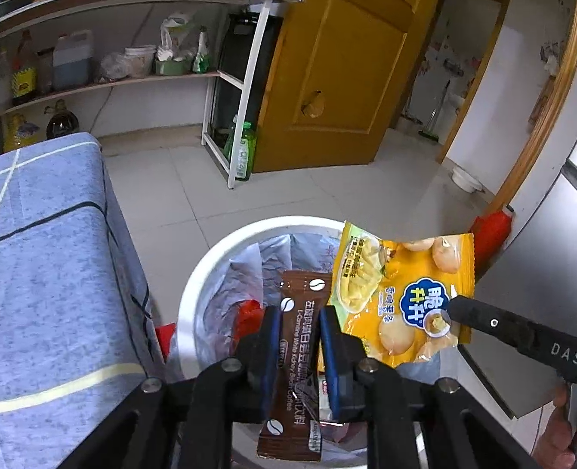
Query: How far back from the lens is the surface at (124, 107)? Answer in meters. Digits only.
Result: 0.896
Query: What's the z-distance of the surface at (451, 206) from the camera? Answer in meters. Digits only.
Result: 1.451
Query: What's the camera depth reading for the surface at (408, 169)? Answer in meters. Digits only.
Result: 1.672
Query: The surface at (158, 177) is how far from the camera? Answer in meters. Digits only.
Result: 0.944
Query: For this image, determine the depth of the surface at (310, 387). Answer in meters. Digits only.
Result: 0.096
